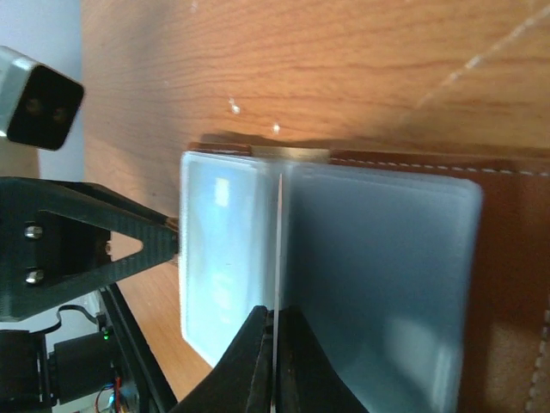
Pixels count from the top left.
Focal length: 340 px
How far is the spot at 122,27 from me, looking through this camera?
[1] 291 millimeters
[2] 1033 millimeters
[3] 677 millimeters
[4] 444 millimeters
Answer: 1
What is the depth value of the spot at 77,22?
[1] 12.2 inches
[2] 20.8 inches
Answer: 2
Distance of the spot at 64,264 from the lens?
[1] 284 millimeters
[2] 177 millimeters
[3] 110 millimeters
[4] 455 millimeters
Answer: 2
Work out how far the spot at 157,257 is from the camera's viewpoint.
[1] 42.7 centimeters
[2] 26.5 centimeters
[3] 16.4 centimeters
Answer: 3
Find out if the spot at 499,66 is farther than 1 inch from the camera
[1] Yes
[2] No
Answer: 1
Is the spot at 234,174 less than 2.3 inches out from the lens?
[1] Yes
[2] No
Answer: 2
